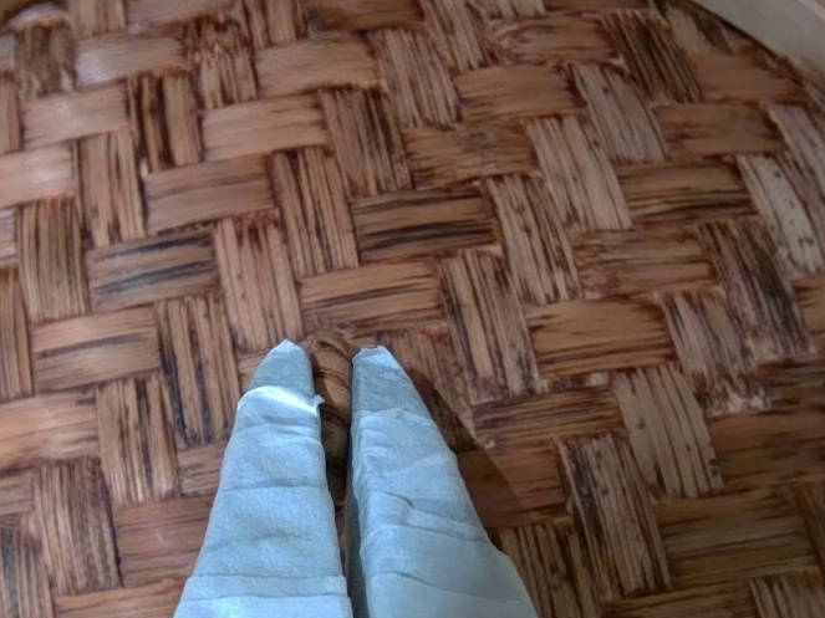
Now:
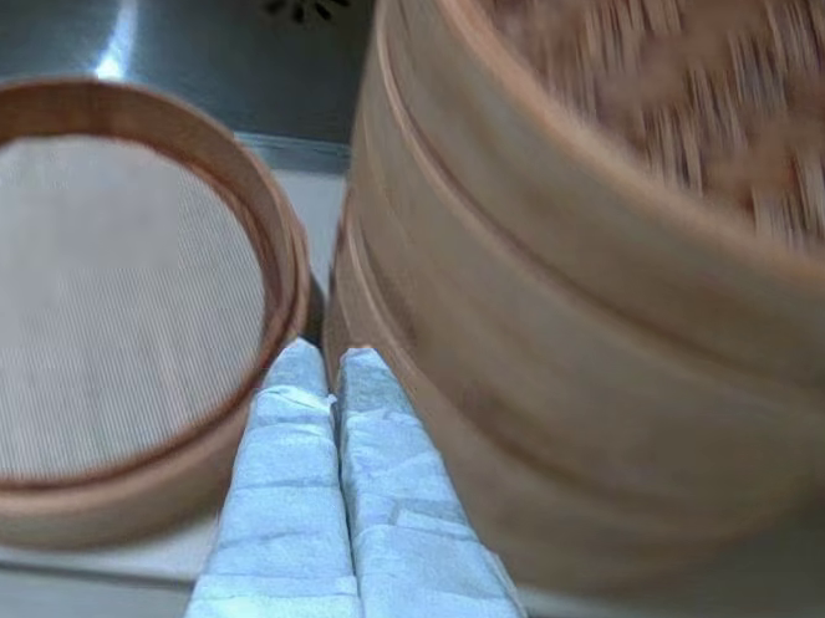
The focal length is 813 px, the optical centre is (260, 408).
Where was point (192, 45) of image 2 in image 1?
out of view
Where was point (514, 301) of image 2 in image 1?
out of view
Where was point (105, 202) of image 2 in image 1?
out of view
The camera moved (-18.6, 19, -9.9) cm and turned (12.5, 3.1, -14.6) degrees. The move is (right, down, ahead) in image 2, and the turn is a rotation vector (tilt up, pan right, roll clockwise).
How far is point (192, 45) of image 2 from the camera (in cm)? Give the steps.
Match in image 1: out of view, so can't triangulate
Depth ≈ 63.0 cm
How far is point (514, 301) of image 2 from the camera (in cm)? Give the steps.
Match in image 1: out of view, so can't triangulate
Depth ≈ 25.8 cm
